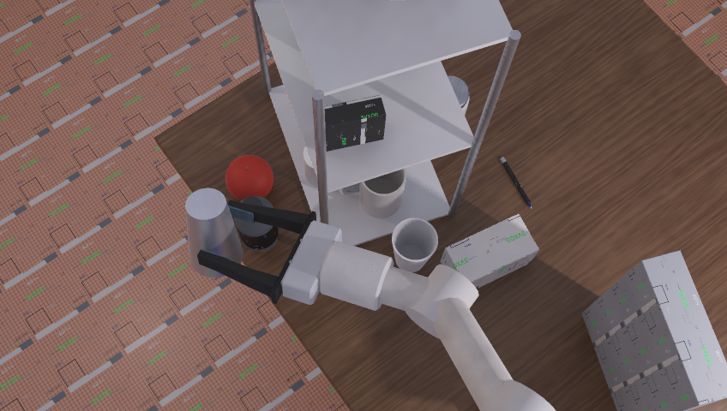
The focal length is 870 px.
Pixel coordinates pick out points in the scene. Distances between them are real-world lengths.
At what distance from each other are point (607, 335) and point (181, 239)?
4.441 ft

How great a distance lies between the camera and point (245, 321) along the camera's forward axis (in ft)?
7.424

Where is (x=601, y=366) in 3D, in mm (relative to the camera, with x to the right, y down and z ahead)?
(368, 250, 1346)

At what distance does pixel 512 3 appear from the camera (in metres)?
1.573

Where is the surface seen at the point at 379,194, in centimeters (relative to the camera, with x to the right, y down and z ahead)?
(2.4, -1.6, 132.1)

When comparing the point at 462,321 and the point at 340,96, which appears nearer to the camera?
the point at 462,321

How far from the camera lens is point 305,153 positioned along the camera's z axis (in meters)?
1.368

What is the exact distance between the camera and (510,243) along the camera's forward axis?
1.336 metres

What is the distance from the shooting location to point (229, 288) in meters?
2.293

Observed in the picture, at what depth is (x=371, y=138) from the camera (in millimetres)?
1151

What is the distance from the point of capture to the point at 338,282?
1018 millimetres

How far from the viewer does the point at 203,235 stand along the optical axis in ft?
3.434

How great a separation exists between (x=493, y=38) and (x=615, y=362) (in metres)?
0.602

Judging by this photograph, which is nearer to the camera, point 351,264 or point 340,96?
point 351,264

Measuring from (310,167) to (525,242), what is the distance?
353 millimetres

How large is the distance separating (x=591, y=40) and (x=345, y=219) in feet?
1.818

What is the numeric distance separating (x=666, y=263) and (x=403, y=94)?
0.408 m

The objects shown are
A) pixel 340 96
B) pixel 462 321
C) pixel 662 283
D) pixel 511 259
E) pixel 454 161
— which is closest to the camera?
pixel 462 321

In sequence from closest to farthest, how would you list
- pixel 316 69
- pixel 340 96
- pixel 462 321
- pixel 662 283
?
pixel 316 69, pixel 462 321, pixel 662 283, pixel 340 96

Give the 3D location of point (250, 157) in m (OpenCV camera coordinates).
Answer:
(-0.180, -0.077, 1.388)

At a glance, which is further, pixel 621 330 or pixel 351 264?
pixel 621 330

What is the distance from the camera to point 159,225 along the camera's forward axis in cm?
234.8

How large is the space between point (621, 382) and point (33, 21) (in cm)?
202.1
